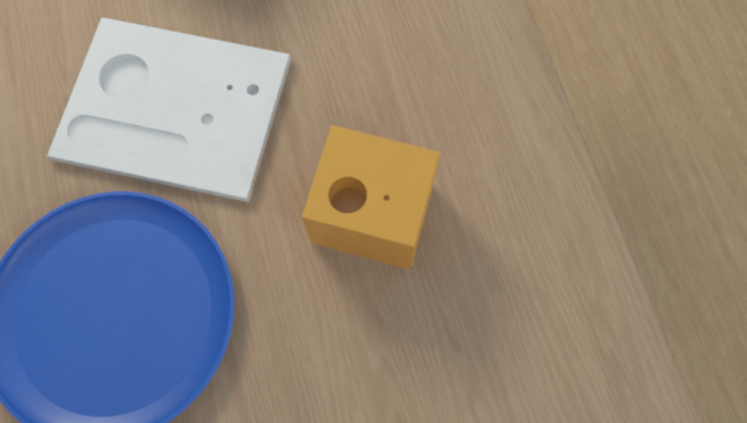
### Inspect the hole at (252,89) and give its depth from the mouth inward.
approx. 0.007 m

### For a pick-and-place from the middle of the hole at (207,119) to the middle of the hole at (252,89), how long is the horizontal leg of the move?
approx. 0.042 m

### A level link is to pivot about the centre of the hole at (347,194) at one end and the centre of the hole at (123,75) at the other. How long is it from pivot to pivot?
approx. 0.216 m

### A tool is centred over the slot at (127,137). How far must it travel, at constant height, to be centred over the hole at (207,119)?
approx. 0.062 m

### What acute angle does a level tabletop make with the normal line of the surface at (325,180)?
approx. 90°

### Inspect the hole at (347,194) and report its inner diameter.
approx. 0.025 m

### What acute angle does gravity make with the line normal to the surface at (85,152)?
approx. 0°

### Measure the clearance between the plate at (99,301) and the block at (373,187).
approx. 0.061 m

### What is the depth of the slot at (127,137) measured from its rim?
approx. 0.004 m

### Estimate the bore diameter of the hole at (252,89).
approx. 0.010 m

